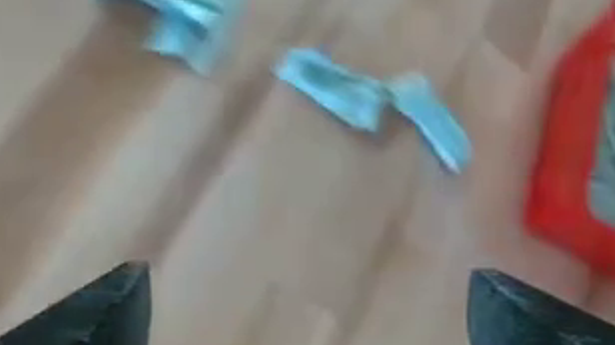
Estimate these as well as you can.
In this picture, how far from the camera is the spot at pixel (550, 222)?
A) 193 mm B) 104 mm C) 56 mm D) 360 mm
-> D
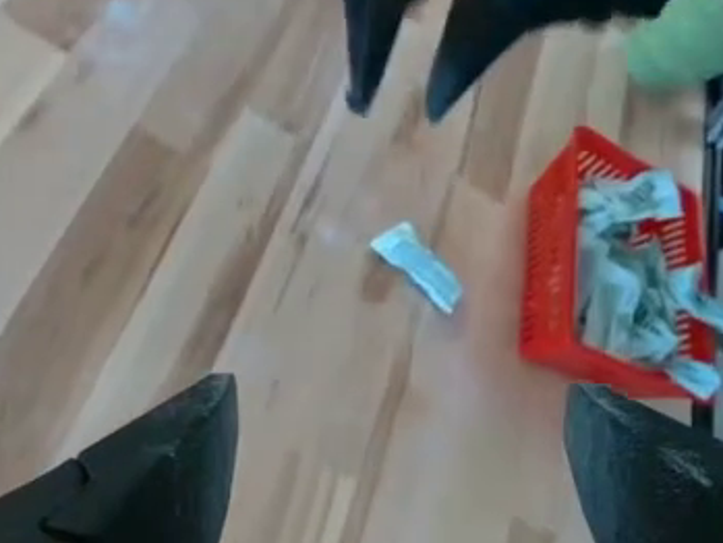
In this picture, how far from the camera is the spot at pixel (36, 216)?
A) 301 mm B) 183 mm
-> A
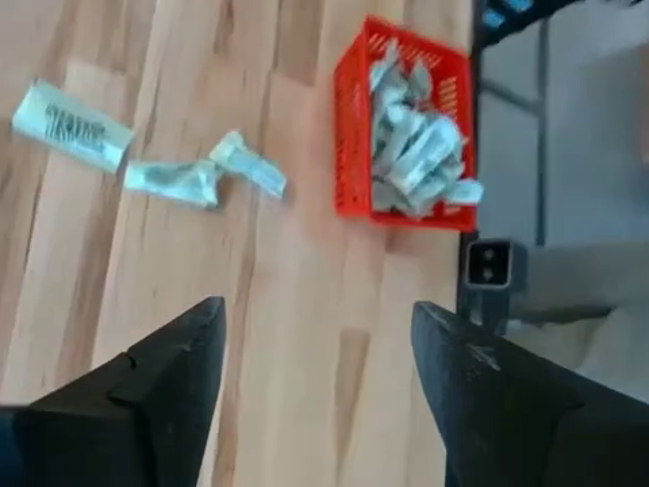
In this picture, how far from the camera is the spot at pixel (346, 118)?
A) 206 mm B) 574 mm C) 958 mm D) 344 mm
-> D
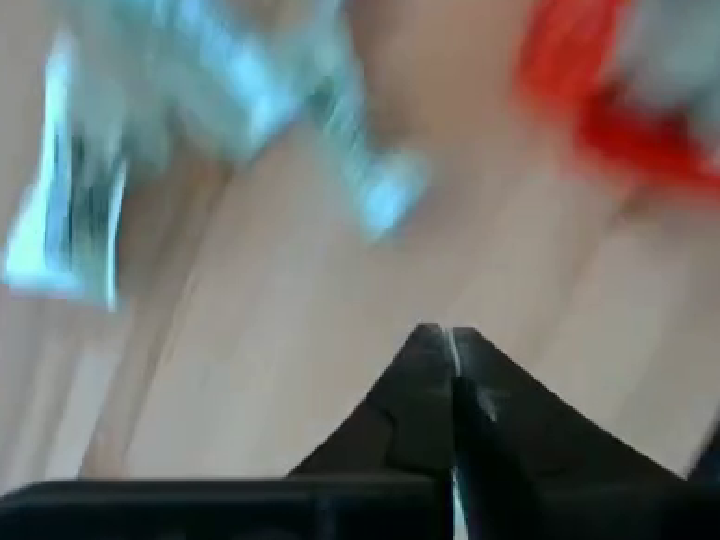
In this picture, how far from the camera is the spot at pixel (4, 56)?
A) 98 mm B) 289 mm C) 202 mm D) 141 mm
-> D
